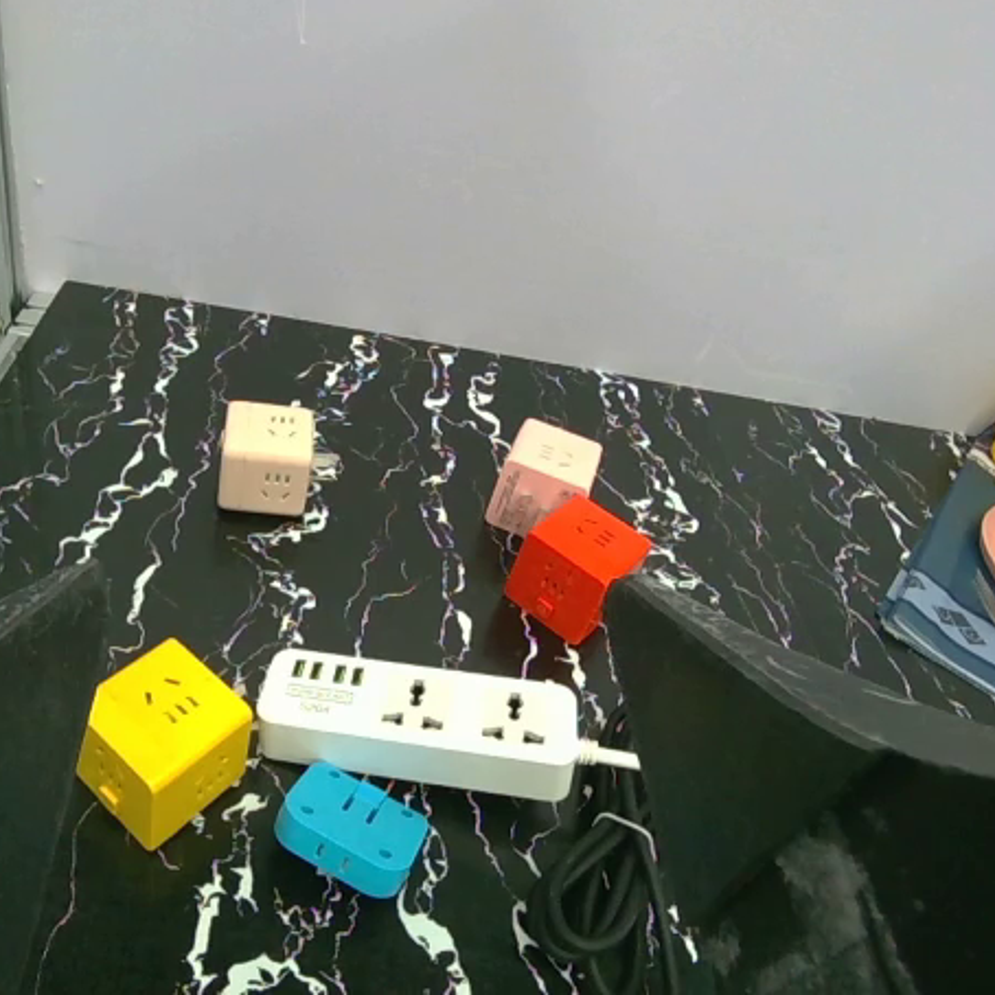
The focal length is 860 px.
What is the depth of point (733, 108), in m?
0.652
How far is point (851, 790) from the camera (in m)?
0.076
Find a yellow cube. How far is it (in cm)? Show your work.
Location: (163, 752)
Opposite edges: (95, 795), (224, 686)
Span in the image = √((224 − 95)² + (795 − 686)²) = 169 px
Actual span ≈ 7.6 cm
Distance = focal length × actual span ÷ span in the image = 860 × 7.6 ÷ 169 = 38.7 cm
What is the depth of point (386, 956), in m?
0.376
